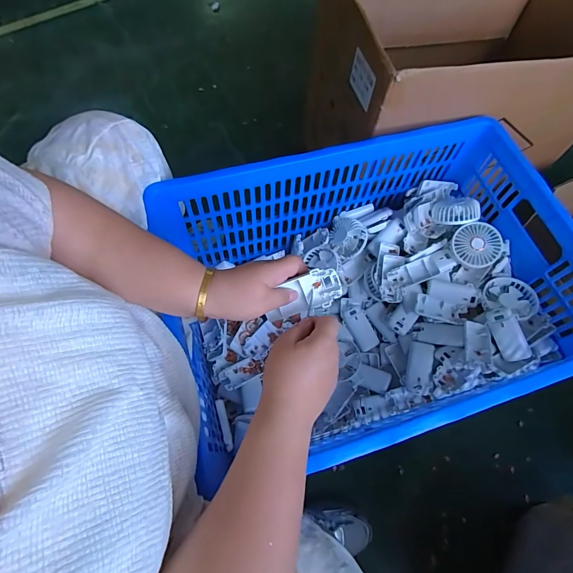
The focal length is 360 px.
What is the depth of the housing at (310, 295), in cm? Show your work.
Edges: (266, 314), (341, 280)
Actual size ≈ 9.7 cm
Size in pixels = √((341 - 266)² + (314 - 280)²) = 82 px
Depth = focal length · actual size / size in pixels = 360 · 9.7 / 82 = 42.6 cm
